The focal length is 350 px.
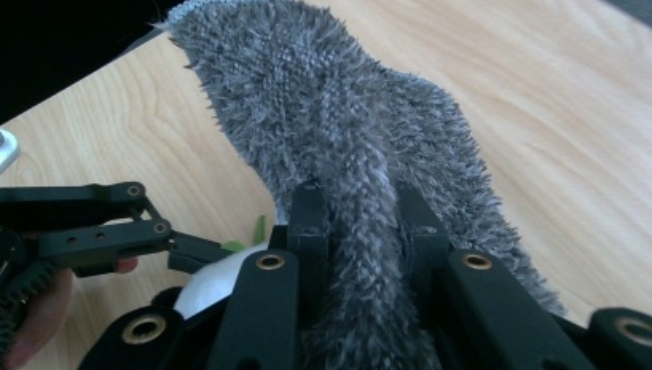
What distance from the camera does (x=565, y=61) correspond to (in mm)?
263

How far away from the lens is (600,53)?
26.2 centimetres

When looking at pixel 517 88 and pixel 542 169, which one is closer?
pixel 542 169

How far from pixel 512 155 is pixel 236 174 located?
199 millimetres

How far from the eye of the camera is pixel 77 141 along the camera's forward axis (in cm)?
30.1

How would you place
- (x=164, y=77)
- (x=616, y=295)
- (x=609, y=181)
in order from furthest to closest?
(x=164, y=77) → (x=609, y=181) → (x=616, y=295)

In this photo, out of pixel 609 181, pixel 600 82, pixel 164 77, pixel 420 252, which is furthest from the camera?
pixel 164 77

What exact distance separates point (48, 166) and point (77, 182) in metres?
0.037

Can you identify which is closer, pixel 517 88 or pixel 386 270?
pixel 386 270

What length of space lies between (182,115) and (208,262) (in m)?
0.173

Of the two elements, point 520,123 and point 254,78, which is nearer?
point 254,78

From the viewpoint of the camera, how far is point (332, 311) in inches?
3.03

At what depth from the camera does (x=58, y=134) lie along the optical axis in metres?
0.307

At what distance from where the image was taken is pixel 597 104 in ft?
0.805

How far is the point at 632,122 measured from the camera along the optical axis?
0.236 metres

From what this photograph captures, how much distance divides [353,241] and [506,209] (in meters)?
0.180

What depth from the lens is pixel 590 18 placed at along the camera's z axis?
276 millimetres

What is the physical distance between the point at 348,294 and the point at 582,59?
0.954 feet

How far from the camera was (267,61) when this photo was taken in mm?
129

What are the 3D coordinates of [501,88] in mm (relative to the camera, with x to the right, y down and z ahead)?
(133, -73, 262)

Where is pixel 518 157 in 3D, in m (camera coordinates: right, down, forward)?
(0.133, -0.019, 0.238)

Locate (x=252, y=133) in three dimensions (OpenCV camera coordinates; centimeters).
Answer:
(-2.4, -1.7, 11.4)
